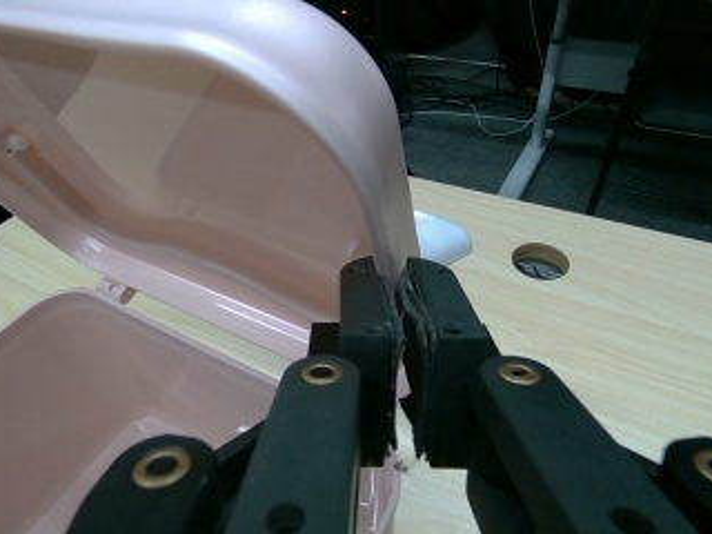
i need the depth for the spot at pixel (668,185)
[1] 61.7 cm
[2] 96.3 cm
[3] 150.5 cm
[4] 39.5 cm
[3]
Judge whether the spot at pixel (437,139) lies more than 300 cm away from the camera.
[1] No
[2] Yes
[1]
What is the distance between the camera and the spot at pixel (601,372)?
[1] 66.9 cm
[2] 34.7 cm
[2]
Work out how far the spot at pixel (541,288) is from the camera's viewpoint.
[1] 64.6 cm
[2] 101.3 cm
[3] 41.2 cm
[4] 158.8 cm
[3]
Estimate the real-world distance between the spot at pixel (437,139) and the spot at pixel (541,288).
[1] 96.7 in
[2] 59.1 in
[2]
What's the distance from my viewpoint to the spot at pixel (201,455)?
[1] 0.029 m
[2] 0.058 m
[2]
